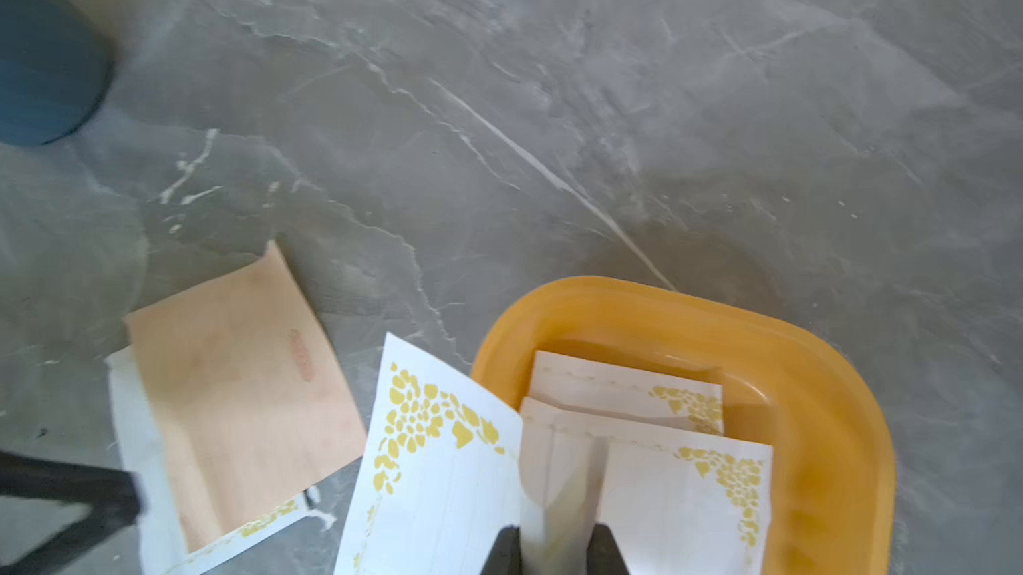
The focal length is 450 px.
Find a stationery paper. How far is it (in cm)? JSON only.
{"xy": [586, 386], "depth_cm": 23.6}
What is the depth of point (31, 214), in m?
0.333
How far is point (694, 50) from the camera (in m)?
0.292
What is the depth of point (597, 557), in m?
0.082
